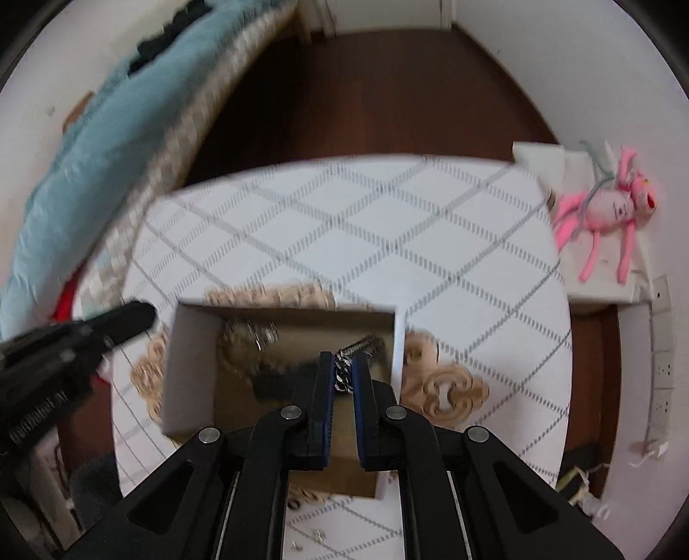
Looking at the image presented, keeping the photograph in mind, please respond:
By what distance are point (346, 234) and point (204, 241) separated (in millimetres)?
176

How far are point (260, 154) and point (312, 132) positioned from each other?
0.750 feet

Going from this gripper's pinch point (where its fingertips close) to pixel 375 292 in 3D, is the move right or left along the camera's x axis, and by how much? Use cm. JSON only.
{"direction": "right", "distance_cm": 2.8}

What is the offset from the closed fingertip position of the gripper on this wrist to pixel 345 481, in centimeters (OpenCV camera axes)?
(0.1, 9.2, 1.8)

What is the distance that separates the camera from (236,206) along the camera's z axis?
29.1 centimetres

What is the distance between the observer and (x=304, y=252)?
25.4 cm

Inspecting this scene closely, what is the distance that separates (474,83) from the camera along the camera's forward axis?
85.8 centimetres

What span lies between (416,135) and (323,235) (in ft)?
2.666

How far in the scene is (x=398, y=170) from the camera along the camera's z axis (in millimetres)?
259

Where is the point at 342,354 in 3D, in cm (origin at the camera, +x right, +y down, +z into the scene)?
(0.0, 5.0, 21.1)

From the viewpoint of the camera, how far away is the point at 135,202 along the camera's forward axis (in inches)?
14.00

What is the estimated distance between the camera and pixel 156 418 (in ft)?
0.790

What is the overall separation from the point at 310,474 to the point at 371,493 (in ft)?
0.160

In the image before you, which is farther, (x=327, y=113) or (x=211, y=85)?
(x=327, y=113)

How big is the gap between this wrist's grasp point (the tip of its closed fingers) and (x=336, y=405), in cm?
9.9

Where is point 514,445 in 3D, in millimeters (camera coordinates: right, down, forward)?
(150, 133, 167)

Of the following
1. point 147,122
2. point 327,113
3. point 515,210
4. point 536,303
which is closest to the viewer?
point 536,303

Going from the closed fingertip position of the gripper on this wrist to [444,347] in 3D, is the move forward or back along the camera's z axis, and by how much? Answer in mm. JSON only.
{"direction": "forward", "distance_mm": 76}

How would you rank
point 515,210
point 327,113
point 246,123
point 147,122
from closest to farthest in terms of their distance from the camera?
point 515,210, point 147,122, point 327,113, point 246,123

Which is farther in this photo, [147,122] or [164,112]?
[164,112]

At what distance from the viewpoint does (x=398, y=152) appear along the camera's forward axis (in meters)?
0.810

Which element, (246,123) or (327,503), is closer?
(327,503)

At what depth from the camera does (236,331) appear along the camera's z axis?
24.1 centimetres

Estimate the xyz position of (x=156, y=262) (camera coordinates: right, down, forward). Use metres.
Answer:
(-0.257, -0.041, 0.301)

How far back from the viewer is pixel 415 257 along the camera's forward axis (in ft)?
0.757

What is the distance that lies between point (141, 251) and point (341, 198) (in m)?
0.312

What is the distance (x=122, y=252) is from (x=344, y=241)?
0.390 metres
